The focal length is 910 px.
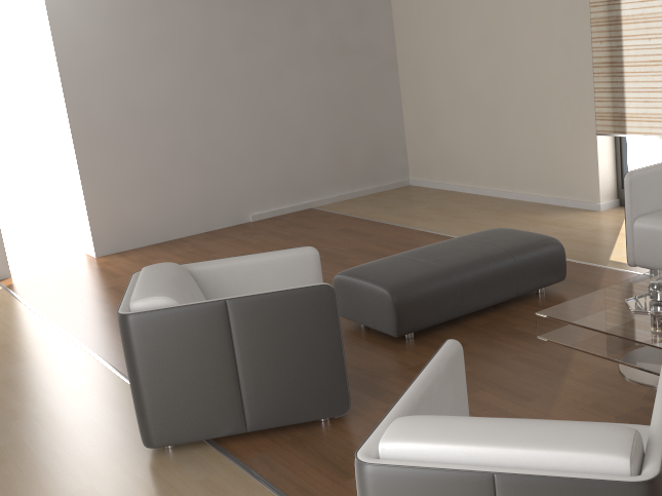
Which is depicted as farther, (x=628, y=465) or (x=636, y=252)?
(x=636, y=252)

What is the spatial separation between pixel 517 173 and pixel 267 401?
192 inches

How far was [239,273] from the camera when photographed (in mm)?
4538

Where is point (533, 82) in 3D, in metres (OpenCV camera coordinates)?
(1.75, -1.43, 7.78)

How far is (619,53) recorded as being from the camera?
6.88 m

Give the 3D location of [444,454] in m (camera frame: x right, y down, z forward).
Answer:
(0.28, 0.50, 2.20)

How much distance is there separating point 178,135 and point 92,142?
0.76 m

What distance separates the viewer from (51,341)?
5839 mm

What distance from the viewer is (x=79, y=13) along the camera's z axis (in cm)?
773

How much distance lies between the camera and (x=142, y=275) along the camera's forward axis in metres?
4.25

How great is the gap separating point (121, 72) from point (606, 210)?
4272 mm

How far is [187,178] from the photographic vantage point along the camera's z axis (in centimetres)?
842

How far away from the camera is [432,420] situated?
91.0 inches

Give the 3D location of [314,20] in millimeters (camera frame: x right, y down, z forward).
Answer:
(-153, -2196, 8856)

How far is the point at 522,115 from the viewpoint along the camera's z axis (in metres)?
7.98

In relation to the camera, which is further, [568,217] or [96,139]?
[96,139]

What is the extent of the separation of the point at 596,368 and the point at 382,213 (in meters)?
4.34

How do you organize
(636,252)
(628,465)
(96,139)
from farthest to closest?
(96,139), (636,252), (628,465)

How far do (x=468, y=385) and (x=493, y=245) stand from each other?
132 cm

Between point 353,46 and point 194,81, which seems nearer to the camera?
point 194,81

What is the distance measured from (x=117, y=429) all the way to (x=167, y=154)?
4.32 metres

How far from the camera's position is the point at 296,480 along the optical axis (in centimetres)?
360

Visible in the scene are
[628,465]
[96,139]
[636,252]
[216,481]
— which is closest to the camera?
[628,465]
